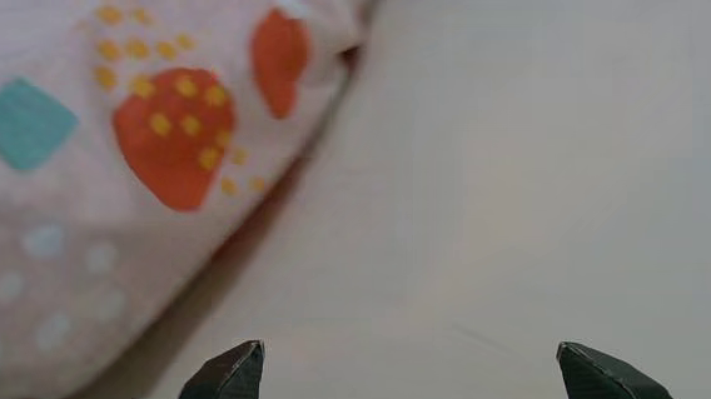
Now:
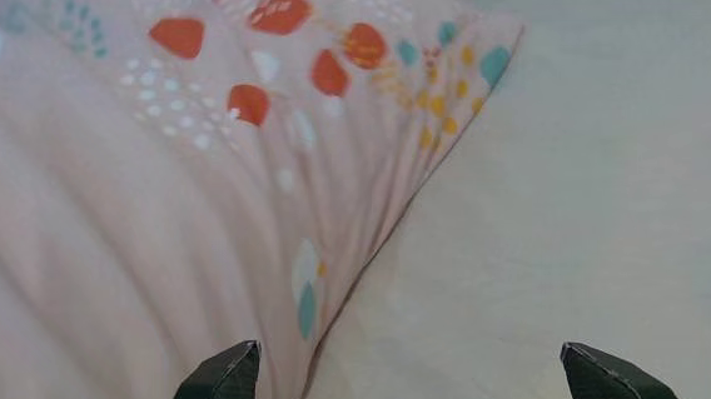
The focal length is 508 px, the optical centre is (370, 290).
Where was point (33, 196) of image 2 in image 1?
out of view
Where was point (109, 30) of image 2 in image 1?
out of view
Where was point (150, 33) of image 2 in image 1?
out of view
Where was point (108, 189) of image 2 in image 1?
out of view
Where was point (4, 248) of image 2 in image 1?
out of view
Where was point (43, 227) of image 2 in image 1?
out of view
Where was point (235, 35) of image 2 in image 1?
out of view
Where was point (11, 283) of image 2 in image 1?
out of view
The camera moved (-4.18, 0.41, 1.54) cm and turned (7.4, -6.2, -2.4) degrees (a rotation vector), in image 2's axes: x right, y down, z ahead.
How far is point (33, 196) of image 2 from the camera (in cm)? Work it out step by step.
Same point in image 1: out of view, so can't triangulate
Estimated depth ≈ 20.2 cm
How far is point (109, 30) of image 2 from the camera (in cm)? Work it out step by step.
Same point in image 1: out of view, so can't triangulate
Estimated depth ≈ 28.5 cm
